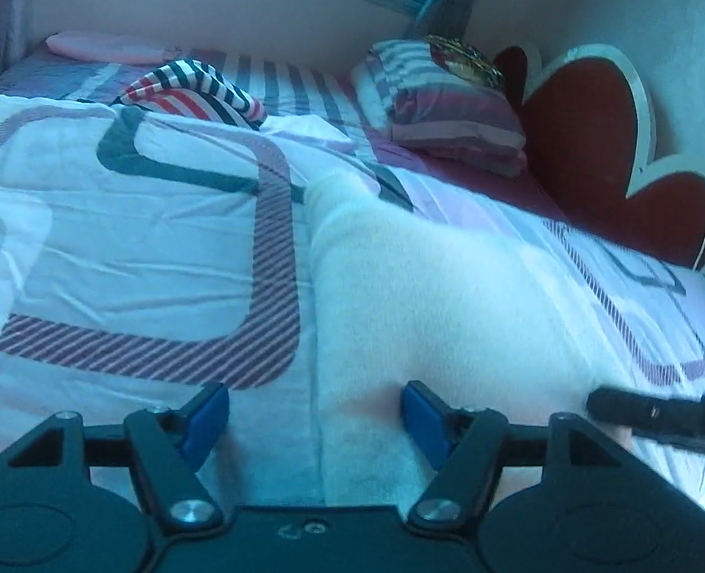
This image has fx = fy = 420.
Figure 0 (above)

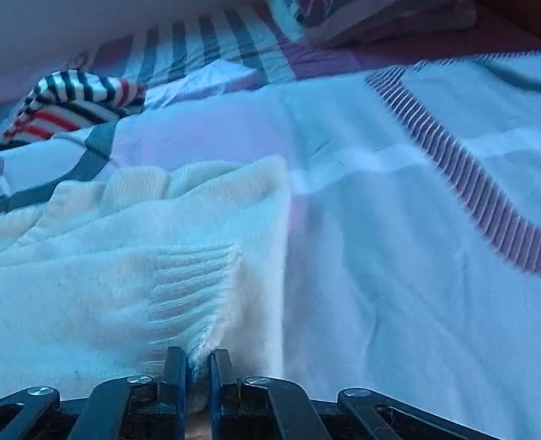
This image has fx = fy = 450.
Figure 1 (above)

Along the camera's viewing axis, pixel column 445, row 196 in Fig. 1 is 0.224 metres out.
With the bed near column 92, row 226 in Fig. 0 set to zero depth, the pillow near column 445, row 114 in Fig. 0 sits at 0.985 metres.
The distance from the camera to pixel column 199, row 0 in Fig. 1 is 1.598 metres.
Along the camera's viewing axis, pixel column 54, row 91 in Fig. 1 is 0.754 metres out.
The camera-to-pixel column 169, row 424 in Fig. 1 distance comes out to 0.088 metres.
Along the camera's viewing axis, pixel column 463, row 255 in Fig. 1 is 0.192 metres out.
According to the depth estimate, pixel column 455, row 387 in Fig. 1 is 0.145 metres from the camera.
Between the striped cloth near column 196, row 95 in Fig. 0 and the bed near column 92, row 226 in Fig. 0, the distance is 0.587 metres.
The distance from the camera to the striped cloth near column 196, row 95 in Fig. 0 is 0.666 metres.
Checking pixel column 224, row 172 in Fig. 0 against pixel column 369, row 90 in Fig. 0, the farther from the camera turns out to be pixel column 369, row 90 in Fig. 0.
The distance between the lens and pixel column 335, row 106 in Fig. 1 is 0.311 metres.
